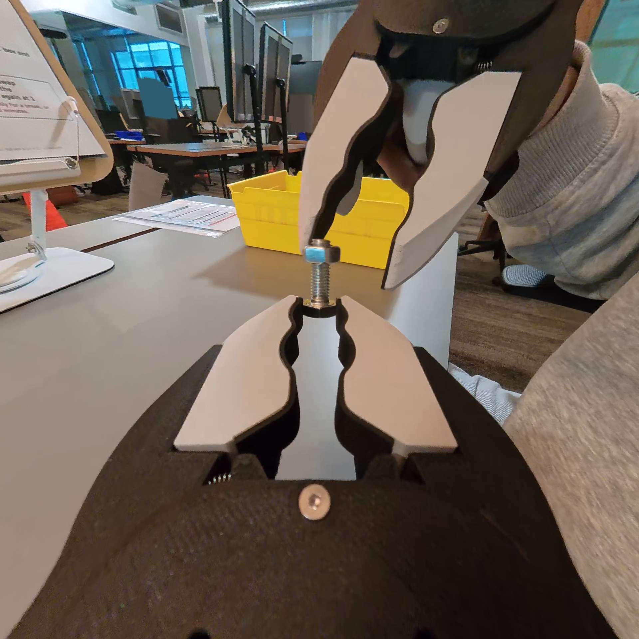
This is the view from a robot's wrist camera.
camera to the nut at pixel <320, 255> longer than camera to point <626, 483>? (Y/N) N
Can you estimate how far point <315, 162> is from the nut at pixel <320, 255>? 4.7 centimeters
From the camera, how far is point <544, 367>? 21.8 centimeters
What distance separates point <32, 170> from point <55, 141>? 5.7 centimeters
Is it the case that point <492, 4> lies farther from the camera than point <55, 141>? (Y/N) N
